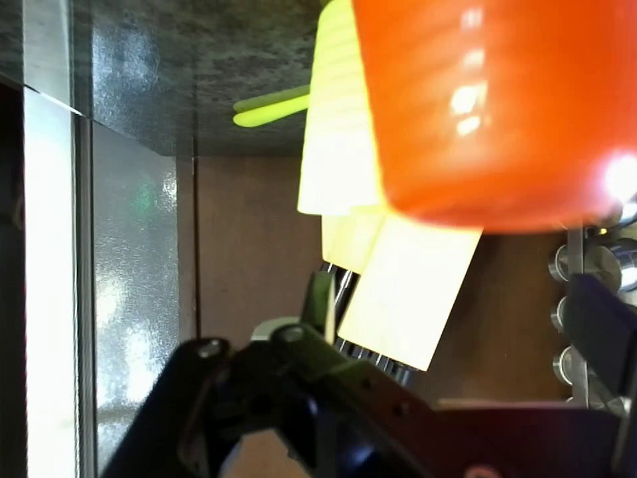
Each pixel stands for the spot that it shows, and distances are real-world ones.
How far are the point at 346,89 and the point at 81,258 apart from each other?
520mm

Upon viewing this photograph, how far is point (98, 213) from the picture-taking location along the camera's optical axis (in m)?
0.606

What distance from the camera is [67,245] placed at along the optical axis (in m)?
0.600

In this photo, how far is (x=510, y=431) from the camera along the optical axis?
0.281ft

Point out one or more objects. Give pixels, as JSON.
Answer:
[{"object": "cup", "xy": [509, 119]}]

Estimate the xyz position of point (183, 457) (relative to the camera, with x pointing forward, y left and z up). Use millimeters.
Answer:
(82, 22, -36)

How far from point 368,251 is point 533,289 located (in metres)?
0.256

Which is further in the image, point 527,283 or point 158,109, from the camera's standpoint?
point 527,283

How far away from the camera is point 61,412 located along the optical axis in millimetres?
594

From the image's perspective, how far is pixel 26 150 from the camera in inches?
23.79

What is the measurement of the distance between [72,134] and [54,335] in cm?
23.8

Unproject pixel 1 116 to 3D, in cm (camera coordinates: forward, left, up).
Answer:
(299.9, 182.7, 71.0)

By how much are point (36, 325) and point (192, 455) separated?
59.9 centimetres

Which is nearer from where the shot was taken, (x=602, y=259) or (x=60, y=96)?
(x=60, y=96)

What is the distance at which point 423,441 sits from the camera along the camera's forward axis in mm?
74

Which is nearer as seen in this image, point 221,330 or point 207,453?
point 207,453

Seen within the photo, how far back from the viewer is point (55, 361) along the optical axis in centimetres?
59.5

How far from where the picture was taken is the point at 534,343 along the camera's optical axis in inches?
22.30
